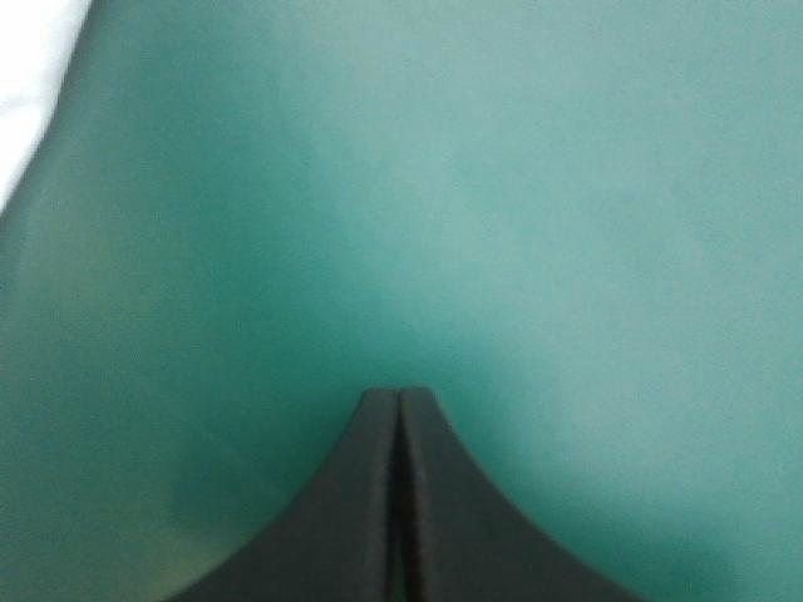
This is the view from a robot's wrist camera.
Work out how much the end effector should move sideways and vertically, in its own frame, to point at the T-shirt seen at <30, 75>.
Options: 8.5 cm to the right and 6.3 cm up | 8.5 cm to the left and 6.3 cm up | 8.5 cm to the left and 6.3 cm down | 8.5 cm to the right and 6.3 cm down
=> 8.5 cm to the left and 6.3 cm up
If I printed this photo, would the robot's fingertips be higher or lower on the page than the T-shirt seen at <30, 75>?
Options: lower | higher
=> lower
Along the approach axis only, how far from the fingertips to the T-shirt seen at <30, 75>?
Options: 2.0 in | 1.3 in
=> 2.0 in
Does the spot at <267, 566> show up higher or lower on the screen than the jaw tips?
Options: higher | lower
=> lower
